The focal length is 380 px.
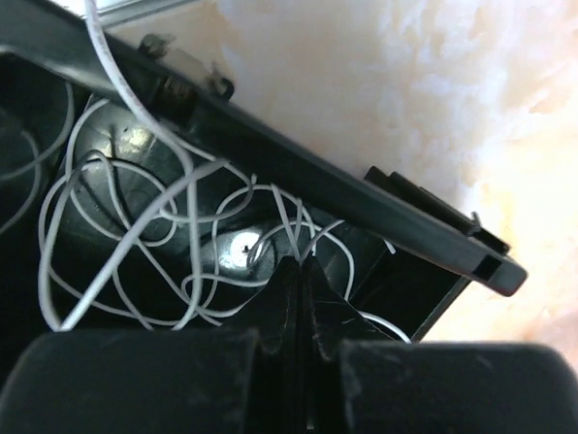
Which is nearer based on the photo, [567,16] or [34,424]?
[34,424]

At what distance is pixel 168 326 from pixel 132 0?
0.14 metres

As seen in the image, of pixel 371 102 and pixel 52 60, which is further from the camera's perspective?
pixel 371 102

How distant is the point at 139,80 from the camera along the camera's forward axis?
0.223ft

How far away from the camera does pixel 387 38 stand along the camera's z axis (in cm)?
14.6

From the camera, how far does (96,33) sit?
0.06 metres

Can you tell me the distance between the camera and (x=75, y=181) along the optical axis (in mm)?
147

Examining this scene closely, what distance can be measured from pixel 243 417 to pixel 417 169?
0.16 meters

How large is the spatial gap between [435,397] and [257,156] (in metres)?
0.06

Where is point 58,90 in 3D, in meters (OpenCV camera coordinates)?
(-0.080, -0.044, 0.133)

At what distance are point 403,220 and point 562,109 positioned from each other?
0.483 ft

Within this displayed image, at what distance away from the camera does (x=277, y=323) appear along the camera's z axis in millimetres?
82

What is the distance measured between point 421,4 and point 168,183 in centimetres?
12.2

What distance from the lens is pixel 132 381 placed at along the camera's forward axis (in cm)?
3.2

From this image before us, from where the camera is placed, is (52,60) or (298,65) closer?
(52,60)

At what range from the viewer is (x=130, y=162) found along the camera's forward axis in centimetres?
14.8

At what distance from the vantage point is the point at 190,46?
0.13m

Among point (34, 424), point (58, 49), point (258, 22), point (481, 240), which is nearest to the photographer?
point (34, 424)

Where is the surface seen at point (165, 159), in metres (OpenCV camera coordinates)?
(-0.049, -0.023, 0.151)

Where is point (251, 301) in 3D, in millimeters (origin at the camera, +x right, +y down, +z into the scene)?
(-10, 22, 99)

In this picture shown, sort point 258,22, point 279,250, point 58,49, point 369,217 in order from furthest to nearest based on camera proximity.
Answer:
point 279,250 > point 258,22 > point 369,217 > point 58,49

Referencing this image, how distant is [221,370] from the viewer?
3.2 centimetres

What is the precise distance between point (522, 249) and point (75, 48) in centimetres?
23.0
